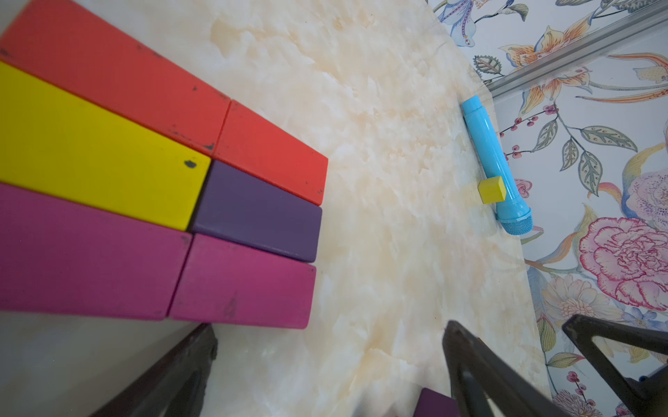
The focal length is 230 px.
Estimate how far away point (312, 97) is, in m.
0.163
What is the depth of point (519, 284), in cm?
44.4
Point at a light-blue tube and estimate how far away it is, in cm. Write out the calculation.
Pixel: (513, 212)
Edges: (464, 101), (522, 234)
Span in the image = sqrt((522 - 464)**2 + (234 - 101)**2) = 145 px
Actual span ~ 23.0 cm
Depth = focal length * actual span / span in the image = 230 * 23.0 / 145 = 36.5 cm
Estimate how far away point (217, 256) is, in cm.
9.2
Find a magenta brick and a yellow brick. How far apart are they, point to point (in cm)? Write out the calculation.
Magenta brick: at (240, 285), depth ~ 9.5 cm
Yellow brick: at (75, 152), depth ~ 7.1 cm
Offset across the image ~ 6.1 cm
Depth offset = 9.5 - 7.1 = 2.4 cm
Distance = sqrt(offset across the image**2 + depth offset**2) = sqrt(6.1**2 + 2.4**2) = 6.6 cm
